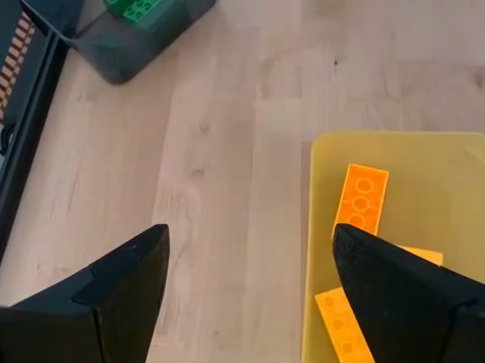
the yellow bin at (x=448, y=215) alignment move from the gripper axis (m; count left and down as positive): -0.173, 0.056
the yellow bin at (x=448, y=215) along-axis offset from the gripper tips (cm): 14.5
